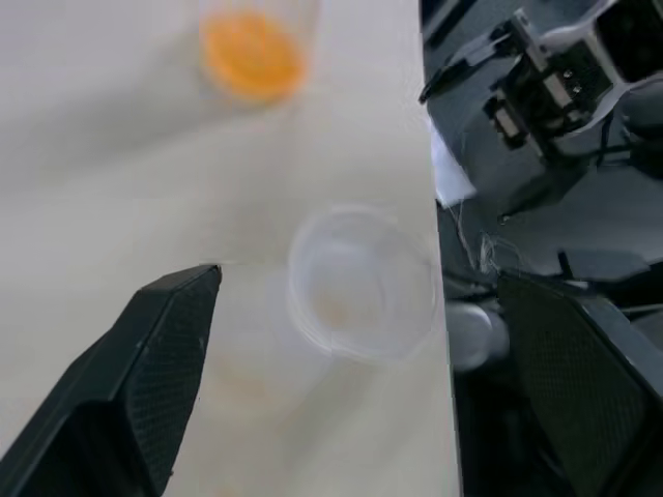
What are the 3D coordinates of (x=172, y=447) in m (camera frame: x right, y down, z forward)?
(-0.028, 0.035, 0.071)

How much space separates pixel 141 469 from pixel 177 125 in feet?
0.886

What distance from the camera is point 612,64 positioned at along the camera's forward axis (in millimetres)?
240

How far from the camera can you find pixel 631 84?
0.784 ft

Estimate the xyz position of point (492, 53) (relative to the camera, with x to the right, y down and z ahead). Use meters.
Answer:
(0.110, -0.134, 0.273)

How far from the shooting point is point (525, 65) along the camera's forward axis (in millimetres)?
265

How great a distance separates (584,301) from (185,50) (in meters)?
0.331

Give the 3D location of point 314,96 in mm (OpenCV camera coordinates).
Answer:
(-14, -133, 350)

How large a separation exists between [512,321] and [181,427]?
0.074 metres

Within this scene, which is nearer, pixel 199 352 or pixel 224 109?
pixel 199 352

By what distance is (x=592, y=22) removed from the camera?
0.239 meters

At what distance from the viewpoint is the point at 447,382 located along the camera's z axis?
299 mm

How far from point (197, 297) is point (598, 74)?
0.905 ft

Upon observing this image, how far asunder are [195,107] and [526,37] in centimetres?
23.3

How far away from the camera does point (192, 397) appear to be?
0.080 metres

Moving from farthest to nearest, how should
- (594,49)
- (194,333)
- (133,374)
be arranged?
(594,49), (194,333), (133,374)

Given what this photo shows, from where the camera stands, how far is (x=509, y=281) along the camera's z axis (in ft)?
0.317

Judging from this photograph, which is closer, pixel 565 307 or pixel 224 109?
pixel 565 307

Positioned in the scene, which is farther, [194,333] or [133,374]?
[194,333]

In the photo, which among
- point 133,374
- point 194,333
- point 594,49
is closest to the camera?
point 133,374

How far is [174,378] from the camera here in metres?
0.071

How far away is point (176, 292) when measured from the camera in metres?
0.075
